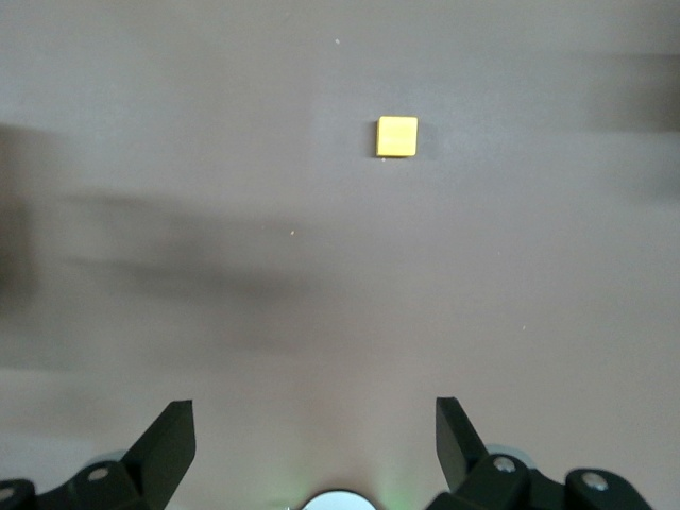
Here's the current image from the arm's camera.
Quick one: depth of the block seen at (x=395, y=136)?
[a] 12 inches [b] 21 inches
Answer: b
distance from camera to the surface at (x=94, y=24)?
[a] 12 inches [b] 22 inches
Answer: b
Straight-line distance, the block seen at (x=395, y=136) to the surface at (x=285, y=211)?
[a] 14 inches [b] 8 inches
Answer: b
